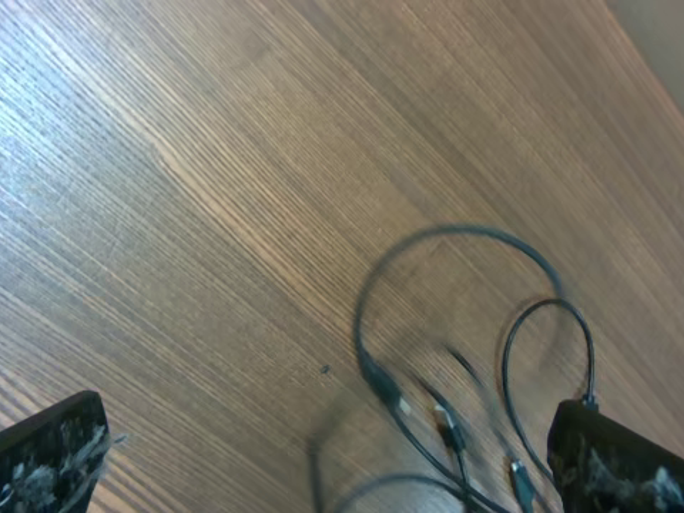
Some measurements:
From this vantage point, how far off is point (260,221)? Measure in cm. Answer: The z-distance from the camera to point (260,221) is 26.7 cm.
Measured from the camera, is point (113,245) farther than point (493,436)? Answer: no
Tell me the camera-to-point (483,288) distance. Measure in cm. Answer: Point (483,288) appears at a camera distance of 32.7 cm.
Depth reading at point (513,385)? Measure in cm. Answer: The depth of point (513,385) is 33.0 cm.
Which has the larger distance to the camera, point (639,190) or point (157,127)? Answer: Comparing point (157,127) and point (639,190), the more distant object is point (639,190).
